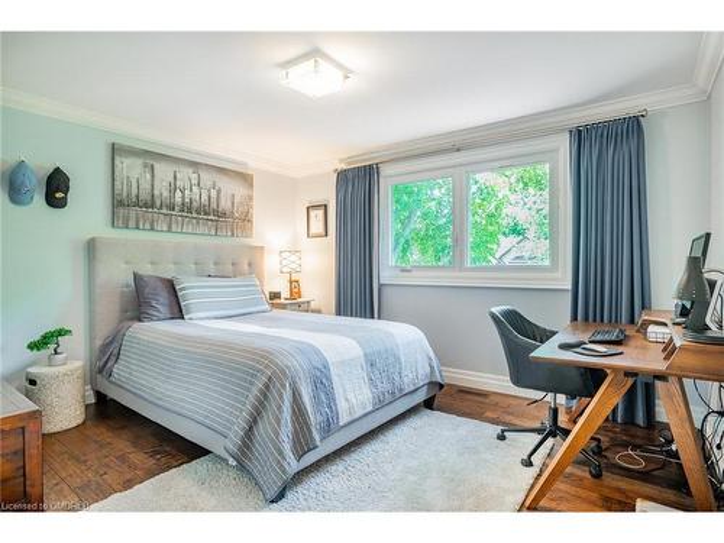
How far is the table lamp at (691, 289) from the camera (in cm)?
155.6
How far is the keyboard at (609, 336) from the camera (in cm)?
204.8
